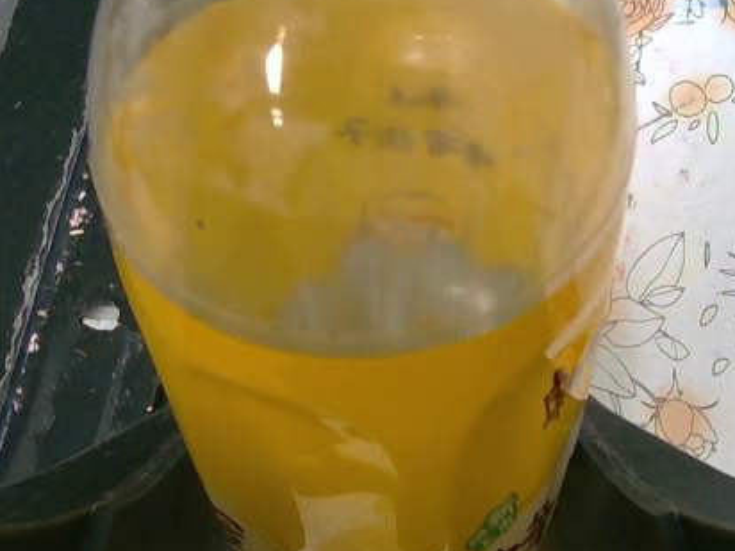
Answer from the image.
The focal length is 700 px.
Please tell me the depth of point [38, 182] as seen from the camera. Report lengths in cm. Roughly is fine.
29 cm

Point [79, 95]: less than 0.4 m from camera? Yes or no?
yes

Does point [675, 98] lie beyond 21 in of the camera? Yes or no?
no

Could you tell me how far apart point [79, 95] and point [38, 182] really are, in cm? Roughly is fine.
4 cm

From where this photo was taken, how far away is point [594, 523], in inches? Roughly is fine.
4 in

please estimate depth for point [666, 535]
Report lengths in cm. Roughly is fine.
7 cm

